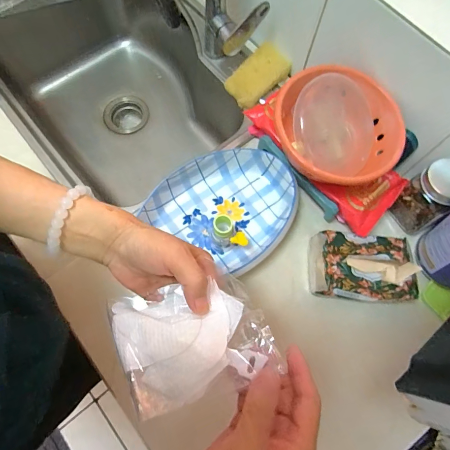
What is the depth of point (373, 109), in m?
0.431
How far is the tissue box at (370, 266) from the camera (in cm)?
46.7
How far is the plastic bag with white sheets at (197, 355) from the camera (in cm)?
26.7
